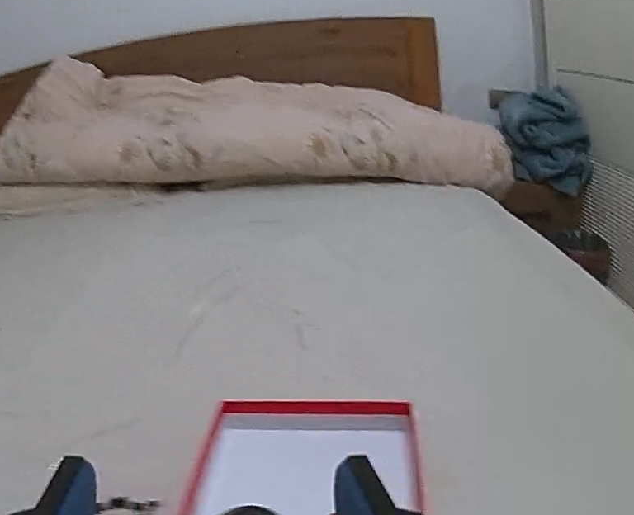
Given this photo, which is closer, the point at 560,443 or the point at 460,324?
the point at 560,443

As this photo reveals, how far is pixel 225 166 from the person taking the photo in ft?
4.67

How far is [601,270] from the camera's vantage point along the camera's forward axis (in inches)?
62.44

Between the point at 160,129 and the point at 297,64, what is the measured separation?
582mm

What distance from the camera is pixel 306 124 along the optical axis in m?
1.46

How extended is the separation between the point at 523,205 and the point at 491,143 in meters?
0.34

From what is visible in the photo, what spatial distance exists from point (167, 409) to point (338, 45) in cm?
153.9

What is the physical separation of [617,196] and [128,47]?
1.78 meters

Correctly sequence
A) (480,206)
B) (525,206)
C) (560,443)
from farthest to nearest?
(525,206), (480,206), (560,443)

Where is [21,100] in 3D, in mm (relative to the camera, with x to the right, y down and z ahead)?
(-1111, -662, 1675)

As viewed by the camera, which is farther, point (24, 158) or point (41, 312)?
point (24, 158)

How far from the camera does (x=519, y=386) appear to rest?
587 millimetres

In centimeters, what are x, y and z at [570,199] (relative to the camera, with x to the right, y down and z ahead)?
(92.9, -23.5, 167.4)

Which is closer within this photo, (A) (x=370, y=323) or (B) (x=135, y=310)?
(A) (x=370, y=323)

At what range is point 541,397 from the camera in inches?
22.19

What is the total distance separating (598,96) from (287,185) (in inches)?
44.98

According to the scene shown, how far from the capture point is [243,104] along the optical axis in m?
1.57

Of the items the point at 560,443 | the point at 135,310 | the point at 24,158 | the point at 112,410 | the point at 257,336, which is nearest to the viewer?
the point at 560,443

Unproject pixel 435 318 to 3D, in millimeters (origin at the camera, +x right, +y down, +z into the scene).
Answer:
(180, 86, 748)

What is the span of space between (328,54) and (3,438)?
5.343ft

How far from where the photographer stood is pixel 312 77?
177.2 centimetres

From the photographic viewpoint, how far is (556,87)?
173.0 centimetres

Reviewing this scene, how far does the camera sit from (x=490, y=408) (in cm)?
55.1
